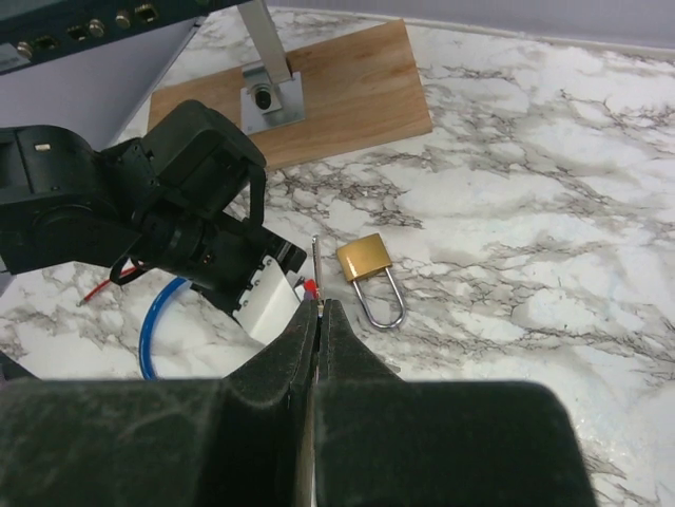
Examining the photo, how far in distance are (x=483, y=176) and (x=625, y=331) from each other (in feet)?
0.751

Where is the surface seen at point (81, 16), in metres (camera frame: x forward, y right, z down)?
(0.318, -0.201, -0.186)

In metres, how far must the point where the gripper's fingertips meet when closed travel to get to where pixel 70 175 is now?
0.188

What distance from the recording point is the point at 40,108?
0.634 meters

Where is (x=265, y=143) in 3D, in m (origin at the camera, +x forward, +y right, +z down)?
(0.604, -0.109, -0.164)

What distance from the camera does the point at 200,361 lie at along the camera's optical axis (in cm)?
50.2

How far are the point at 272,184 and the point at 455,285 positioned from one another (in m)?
0.287

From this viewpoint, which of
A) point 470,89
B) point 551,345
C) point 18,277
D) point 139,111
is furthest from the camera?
point 139,111

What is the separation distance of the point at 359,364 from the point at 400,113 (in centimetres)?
53.4

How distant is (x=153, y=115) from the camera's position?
689 mm

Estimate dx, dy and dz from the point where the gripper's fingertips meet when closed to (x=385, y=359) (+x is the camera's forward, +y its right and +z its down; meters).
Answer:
(0.303, 0.055, 0.094)

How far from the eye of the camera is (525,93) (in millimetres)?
548

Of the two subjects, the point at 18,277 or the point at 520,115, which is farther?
the point at 18,277

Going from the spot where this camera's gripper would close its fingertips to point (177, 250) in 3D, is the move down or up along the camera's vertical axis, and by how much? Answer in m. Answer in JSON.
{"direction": "up", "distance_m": 0.023}

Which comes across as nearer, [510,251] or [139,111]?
[510,251]

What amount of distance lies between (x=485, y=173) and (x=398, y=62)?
22.4 centimetres

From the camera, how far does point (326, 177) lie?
0.568m

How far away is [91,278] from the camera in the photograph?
595 millimetres

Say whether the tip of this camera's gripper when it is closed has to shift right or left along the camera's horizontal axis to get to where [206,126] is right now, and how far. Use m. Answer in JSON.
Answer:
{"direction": "left", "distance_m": 0.080}

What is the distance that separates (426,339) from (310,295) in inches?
7.52

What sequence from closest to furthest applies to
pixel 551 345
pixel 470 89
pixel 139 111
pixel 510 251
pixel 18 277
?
1. pixel 551 345
2. pixel 510 251
3. pixel 470 89
4. pixel 18 277
5. pixel 139 111

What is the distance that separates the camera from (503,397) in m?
0.033

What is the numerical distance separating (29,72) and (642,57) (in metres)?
0.856

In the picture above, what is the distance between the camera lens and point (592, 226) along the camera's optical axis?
1.499ft

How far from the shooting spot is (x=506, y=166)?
1.678 ft

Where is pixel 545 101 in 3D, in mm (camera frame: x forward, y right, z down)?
(536, 269, -201)
